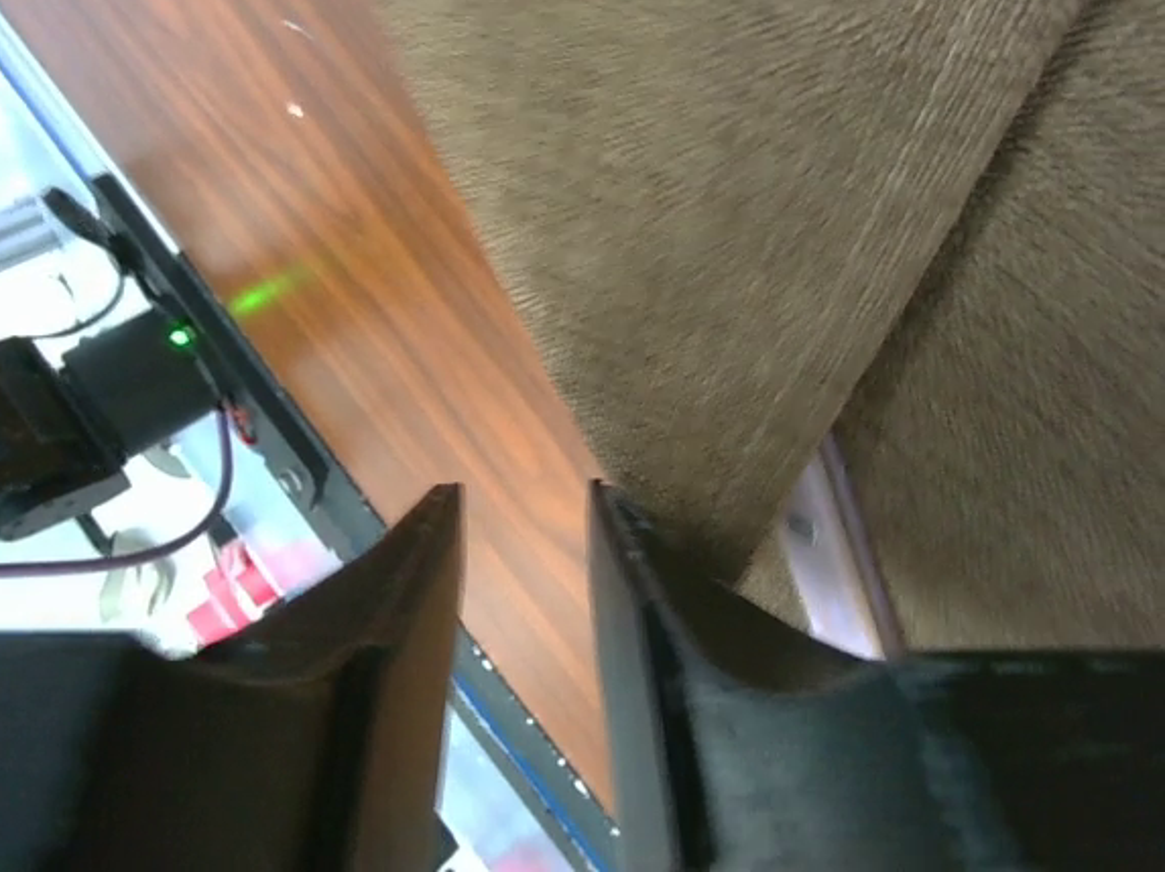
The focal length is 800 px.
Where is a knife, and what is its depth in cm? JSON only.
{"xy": [836, 547], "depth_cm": 12.4}
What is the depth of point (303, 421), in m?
0.381
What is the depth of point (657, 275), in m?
0.115
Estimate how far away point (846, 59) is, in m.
0.082
